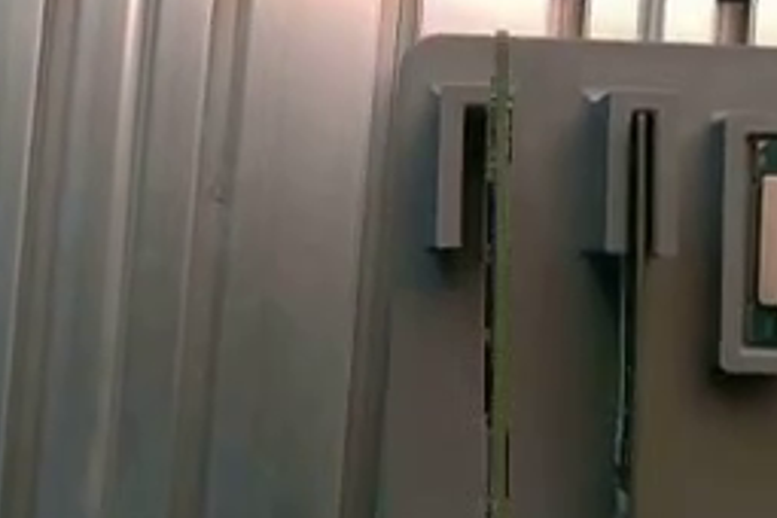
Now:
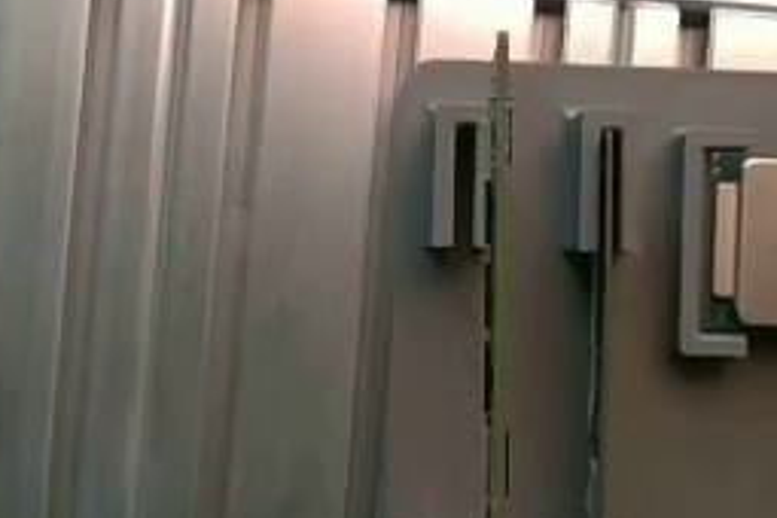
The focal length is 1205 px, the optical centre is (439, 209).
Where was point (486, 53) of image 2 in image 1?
[493, 31]
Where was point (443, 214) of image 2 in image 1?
[449, 210]
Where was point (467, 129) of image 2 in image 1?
[477, 112]
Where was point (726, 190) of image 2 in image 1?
[773, 183]
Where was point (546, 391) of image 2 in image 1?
[567, 412]
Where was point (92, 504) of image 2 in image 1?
out of view
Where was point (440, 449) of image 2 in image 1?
[445, 478]
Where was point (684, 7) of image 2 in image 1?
out of view
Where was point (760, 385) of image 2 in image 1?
out of view
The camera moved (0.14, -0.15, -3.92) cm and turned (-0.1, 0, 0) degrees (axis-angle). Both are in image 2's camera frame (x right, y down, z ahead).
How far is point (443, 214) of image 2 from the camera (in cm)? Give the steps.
In image 1: (449, 210)
Lens distortion: small
Without the rotation = (449, 210) rotated by (0.1, 0, 0) degrees = (449, 208)
Disparity in x = 449 - 443 = 6 px, too small to triangulate
Estimated depth ~ 29.7 cm
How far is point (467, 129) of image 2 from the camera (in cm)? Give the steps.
In image 1: (477, 112)
Lens distortion: small
Without the rotation = (477, 112) rotated by (0.1, 0, 0) degrees = (477, 110)
Disparity in y = 110 - 129 = -19 px
Pixels from centre = 110 - 209 = -99 px
Depth = (focal length * move down - pixels from centre * move ahead) / disparity = (1205 * (-0.15) - (-99) * (-3.92)) / (-19) = (-180.75 - 388.08) / (-19) = -568.83 / (-19) = 29.9 cm
